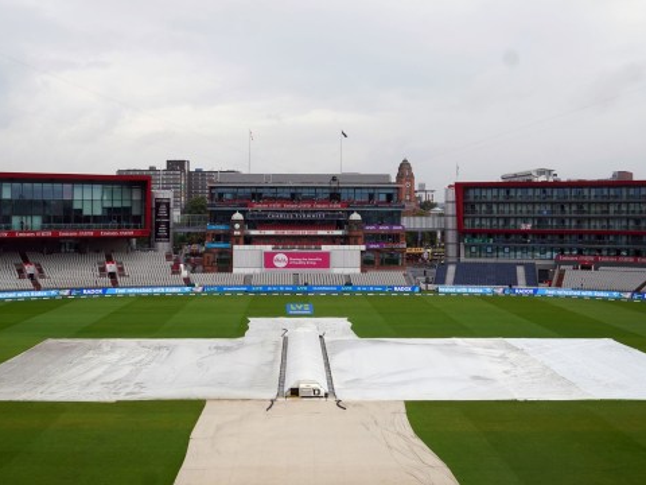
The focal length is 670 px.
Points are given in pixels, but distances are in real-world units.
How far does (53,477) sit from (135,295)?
169ft

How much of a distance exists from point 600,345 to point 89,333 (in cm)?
3619

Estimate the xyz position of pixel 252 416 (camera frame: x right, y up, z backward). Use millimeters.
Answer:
(-3052, -7543, -29098)

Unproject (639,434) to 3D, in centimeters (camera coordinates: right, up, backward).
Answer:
(1303, -789, -2734)

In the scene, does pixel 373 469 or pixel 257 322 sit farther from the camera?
pixel 257 322

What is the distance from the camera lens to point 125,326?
52.6m

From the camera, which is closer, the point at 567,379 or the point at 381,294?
the point at 567,379

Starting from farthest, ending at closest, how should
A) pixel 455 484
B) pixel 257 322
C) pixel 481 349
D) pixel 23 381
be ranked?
pixel 257 322, pixel 481 349, pixel 23 381, pixel 455 484

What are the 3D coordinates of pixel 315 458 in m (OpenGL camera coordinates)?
(-0.26, -7.81, -24.26)

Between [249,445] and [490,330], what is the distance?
30.0 m

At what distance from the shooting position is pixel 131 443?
26217 millimetres

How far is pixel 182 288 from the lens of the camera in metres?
76.3

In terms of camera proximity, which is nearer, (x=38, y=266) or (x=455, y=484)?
(x=455, y=484)

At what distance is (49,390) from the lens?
33.9m

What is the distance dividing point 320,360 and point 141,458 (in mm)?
13909

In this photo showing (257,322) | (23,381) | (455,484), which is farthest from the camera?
(257,322)

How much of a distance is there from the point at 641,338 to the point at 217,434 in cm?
3460

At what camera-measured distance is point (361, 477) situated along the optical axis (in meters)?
22.7

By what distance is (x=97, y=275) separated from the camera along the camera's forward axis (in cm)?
7955

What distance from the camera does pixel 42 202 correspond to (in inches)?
3154

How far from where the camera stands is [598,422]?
29.0 metres

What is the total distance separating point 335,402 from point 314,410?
1.65 metres

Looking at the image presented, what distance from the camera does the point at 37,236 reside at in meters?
78.6
